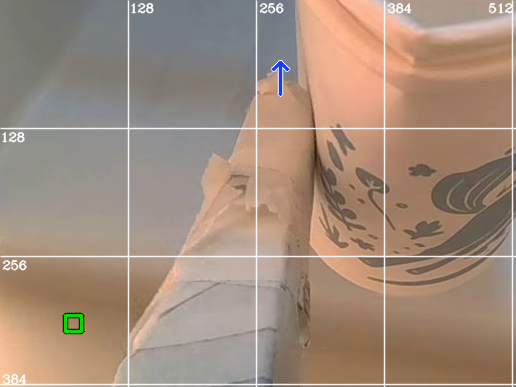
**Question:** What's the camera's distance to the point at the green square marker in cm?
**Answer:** 26.1 cm.

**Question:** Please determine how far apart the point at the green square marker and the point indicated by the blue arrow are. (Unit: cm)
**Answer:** 13.1 cm.

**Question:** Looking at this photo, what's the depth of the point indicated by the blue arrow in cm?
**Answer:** 23.9 cm.

